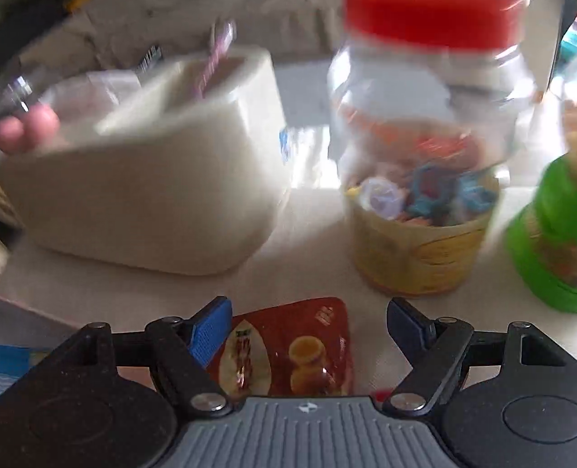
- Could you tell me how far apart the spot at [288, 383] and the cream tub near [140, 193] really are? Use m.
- 0.115 meters
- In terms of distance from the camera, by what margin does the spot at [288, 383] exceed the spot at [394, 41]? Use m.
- Estimated 0.051 meters.
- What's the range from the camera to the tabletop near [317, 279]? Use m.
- Looks like 0.194 meters.
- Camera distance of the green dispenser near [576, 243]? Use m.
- 0.124 meters from the camera.
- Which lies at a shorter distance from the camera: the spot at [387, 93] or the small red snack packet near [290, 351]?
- The spot at [387, 93] sits closer.
